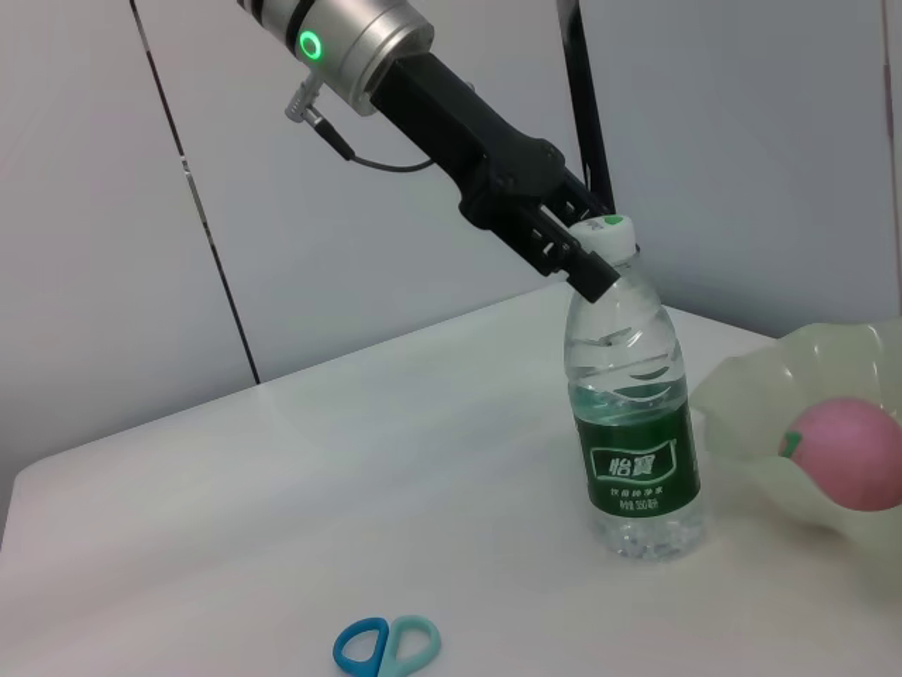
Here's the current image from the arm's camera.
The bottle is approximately 5.8 cm in width.
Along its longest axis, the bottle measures 17.9 cm.
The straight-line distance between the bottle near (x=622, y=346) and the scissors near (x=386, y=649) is 18.8 cm.
